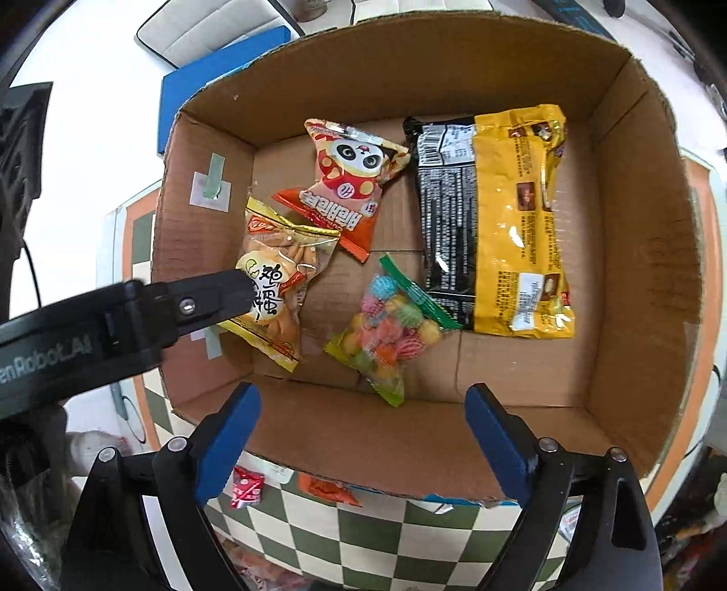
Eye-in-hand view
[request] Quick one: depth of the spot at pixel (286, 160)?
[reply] Roughly 22.8 centimeters from the viewpoint.
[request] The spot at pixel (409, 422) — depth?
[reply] 18.6 centimeters from the camera.
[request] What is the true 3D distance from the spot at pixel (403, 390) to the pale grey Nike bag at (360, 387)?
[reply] I don't see a pale grey Nike bag.
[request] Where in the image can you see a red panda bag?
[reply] (350, 182)
